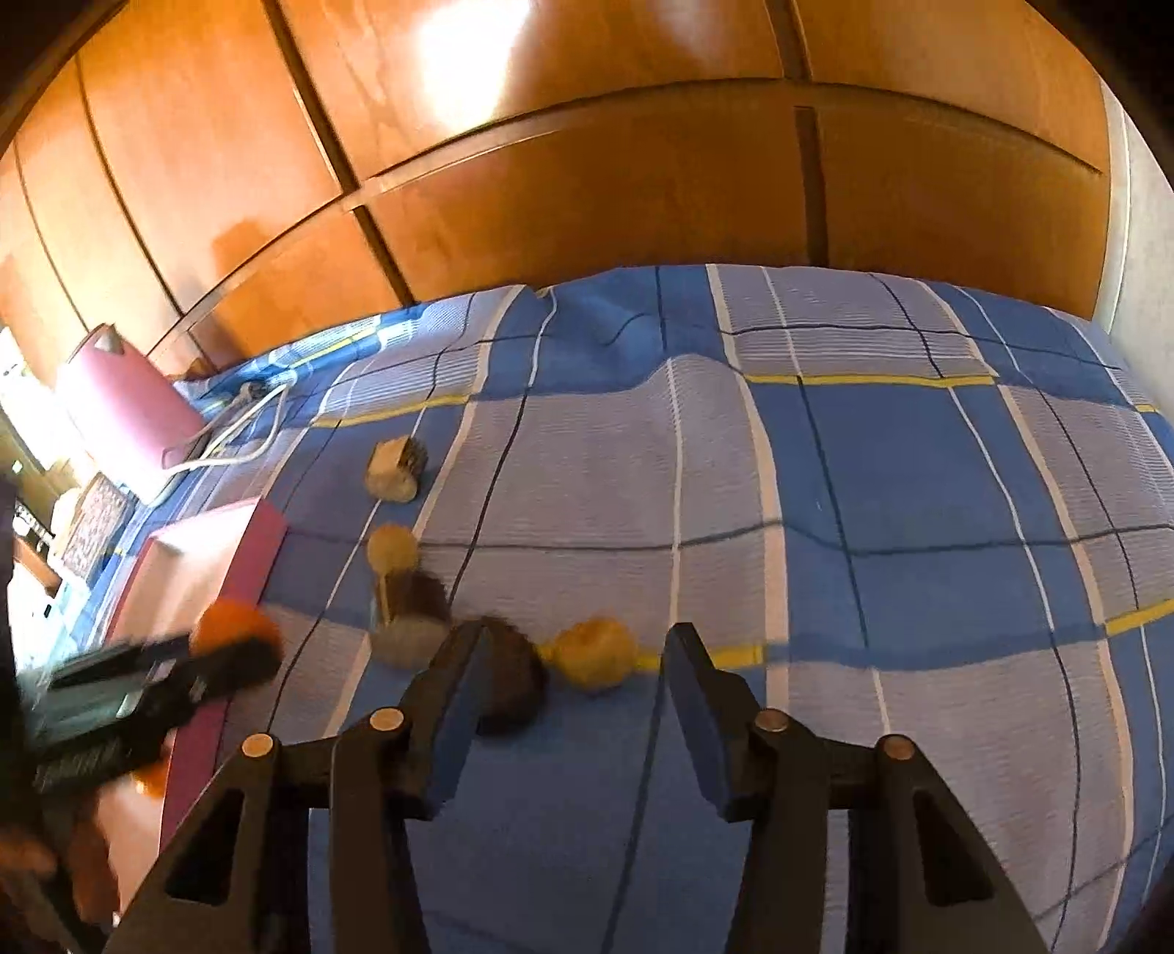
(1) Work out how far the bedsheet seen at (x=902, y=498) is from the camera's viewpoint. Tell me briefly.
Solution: Depth: 15.7 cm.
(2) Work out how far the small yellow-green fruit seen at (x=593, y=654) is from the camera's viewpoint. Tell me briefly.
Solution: Depth: 13.6 cm.
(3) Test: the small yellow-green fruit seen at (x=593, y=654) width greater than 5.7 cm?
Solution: No.
